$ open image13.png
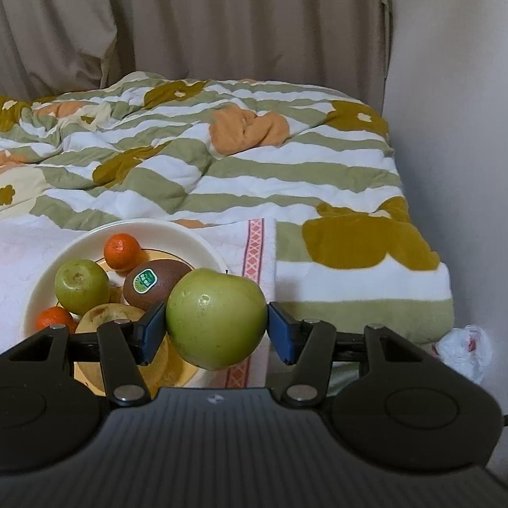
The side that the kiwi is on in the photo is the left.
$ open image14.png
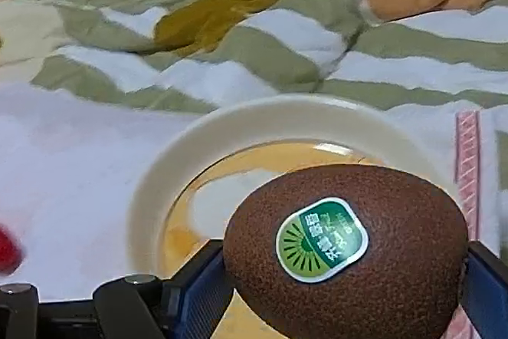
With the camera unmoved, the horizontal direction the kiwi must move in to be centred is left.
